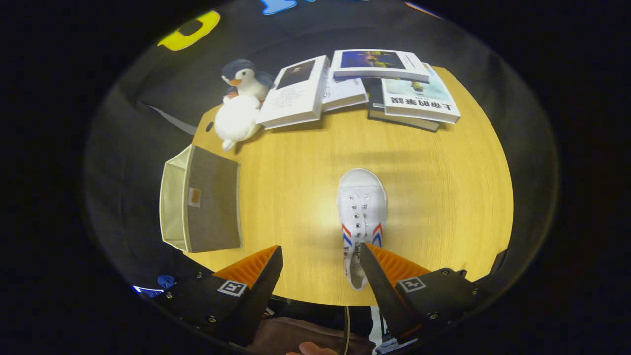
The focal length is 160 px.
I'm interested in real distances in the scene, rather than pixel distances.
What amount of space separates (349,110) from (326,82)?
74 millimetres

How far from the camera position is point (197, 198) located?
0.721ft

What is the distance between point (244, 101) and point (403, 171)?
32.0 centimetres

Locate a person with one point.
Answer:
[310, 340]

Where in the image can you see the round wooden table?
(434, 196)

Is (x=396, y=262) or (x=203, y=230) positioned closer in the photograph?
(x=396, y=262)

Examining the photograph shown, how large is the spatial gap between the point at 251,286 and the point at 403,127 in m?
0.289

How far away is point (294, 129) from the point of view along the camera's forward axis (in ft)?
0.940

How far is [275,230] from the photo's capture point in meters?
0.256

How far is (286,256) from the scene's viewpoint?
0.242 m

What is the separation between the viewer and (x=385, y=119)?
22.3 centimetres

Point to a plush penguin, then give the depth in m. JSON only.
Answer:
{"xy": [241, 101], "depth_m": 0.256}

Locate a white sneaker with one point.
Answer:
(361, 211)

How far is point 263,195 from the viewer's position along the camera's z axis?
0.279 meters

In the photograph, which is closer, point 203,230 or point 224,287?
point 224,287

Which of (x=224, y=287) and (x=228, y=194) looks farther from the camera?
(x=228, y=194)

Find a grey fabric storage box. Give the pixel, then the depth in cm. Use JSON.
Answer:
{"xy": [202, 204], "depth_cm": 22.8}

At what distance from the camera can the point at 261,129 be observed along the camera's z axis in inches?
12.61

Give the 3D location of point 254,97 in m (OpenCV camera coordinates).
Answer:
(-0.134, -0.203, 0.266)

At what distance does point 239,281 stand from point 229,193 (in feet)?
0.849

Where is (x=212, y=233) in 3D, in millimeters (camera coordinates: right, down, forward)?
(-192, 103, 231)

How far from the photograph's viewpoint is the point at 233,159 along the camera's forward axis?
0.334 meters
